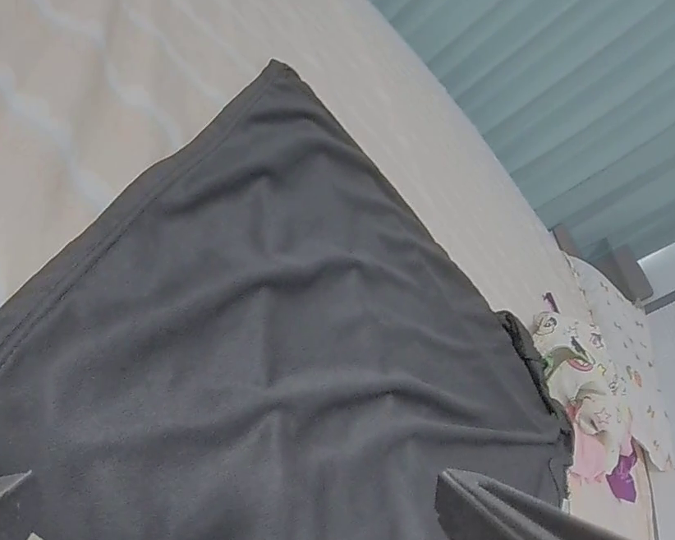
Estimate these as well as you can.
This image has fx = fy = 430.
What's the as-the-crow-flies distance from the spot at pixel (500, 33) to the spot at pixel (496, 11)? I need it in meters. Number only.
0.083
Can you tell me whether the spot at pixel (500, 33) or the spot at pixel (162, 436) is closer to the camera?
spot at pixel (162, 436)
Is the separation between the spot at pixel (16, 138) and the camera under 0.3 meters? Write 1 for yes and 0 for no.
1
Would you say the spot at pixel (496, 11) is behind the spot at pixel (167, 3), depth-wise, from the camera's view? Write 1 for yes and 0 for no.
1
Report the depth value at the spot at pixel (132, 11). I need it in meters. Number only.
0.273
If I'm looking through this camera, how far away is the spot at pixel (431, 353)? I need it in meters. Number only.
0.356
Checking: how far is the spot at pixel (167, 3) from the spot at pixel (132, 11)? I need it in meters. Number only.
0.058
